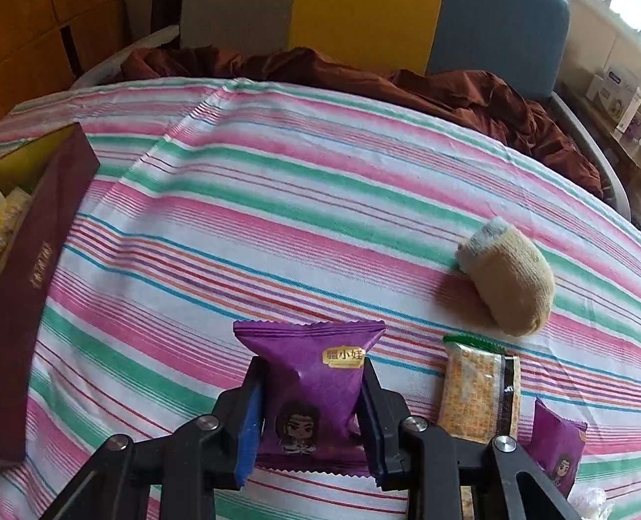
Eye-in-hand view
I want to know how far the purple snack packet seen at (311, 385) is from the rolled tan sock seen at (509, 281). 13.7 centimetres
What distance is the rolled tan sock seen at (509, 281) from the camera at? 15.7 centimetres
Who is nearer to the camera, the cracker packet seen at (479, 390) or the purple snack packet seen at (311, 385)? the purple snack packet
Compared with the point at (278, 274), is the point at (249, 159) closer to the camera? nope
Not the pixel distance, the real one: how far is the point at (278, 274) from the cracker packet seen at (479, 390)? 13.0 centimetres
